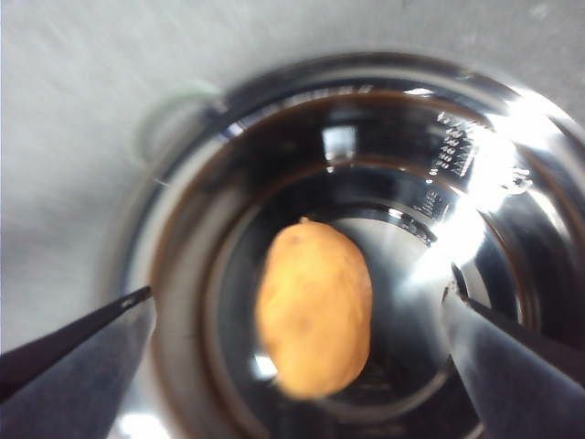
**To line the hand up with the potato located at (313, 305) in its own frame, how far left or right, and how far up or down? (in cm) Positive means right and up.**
(0.7, -3.6)

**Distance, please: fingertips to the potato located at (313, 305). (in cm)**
6.2

